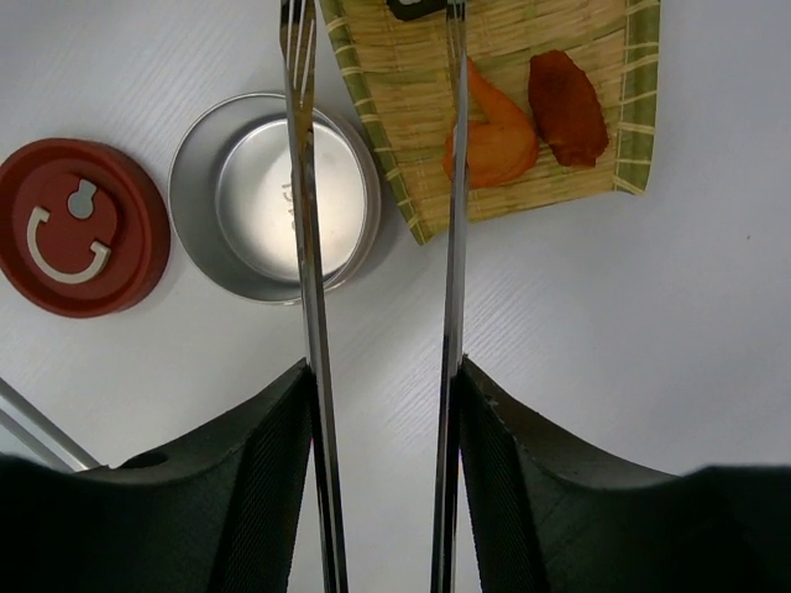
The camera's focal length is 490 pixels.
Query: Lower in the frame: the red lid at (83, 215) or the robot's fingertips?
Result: the robot's fingertips
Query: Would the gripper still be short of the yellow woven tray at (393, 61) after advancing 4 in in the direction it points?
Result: yes
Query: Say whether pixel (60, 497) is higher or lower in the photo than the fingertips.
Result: lower
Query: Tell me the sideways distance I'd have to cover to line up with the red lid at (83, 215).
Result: 19.4 cm to the left
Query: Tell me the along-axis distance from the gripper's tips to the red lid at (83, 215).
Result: 15.8 cm
